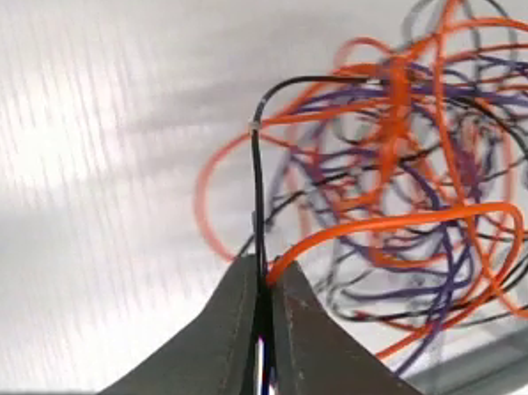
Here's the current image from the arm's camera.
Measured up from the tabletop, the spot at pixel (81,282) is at 0.0 inches.
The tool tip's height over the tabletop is 6.1 inches.
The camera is 11.5 inches above the tabletop.
